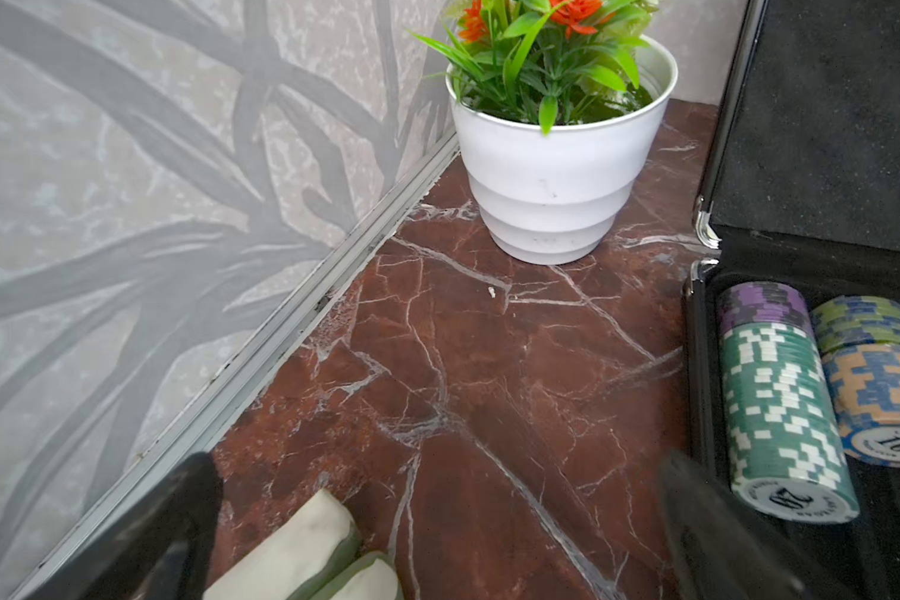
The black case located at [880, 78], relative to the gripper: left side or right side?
That's right.
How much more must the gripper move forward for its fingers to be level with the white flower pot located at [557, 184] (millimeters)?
Close to 143 millimeters.
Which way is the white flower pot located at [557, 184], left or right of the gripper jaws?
From what I can see, right.
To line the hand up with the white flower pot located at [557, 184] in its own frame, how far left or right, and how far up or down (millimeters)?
Shift 53 millimeters right and 20 millimeters up.
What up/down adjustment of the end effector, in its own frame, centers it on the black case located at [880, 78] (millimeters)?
Go 70 millimeters up.
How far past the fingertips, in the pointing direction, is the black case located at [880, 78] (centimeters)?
Something like 14.5 centimeters.
